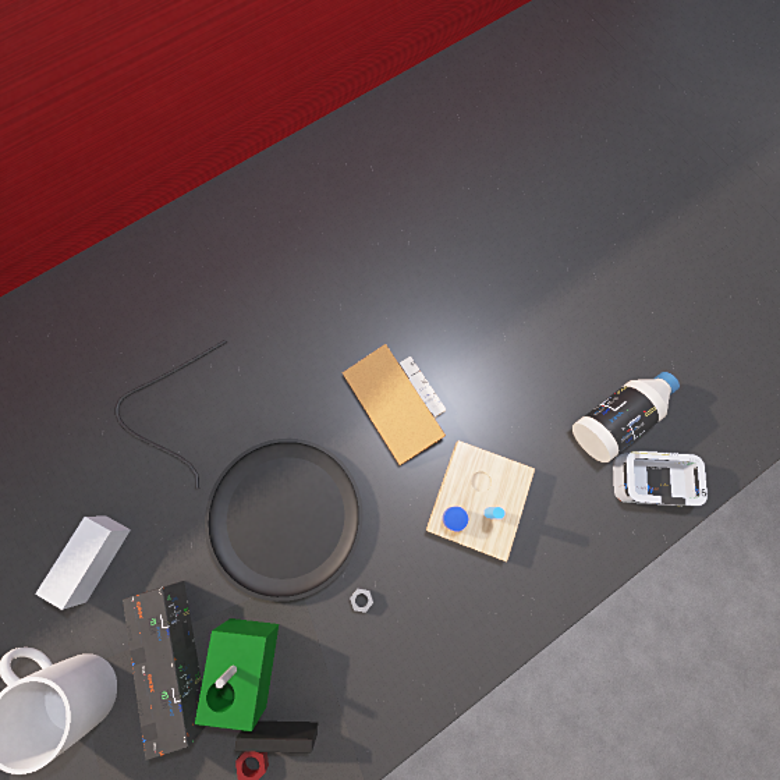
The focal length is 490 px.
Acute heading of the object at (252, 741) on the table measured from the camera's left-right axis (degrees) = 1
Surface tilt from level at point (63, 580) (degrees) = 0
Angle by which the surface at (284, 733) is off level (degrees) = 88
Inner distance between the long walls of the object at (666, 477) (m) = 0.047
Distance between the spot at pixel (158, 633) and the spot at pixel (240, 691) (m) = 0.115
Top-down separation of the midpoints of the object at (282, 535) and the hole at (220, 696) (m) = 0.197
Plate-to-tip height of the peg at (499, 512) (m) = 0.057
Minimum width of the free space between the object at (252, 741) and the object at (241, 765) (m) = 0.010
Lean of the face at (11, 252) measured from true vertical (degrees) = 0
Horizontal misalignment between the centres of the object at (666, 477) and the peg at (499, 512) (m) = 0.230
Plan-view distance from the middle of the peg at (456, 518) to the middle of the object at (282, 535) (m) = 0.219
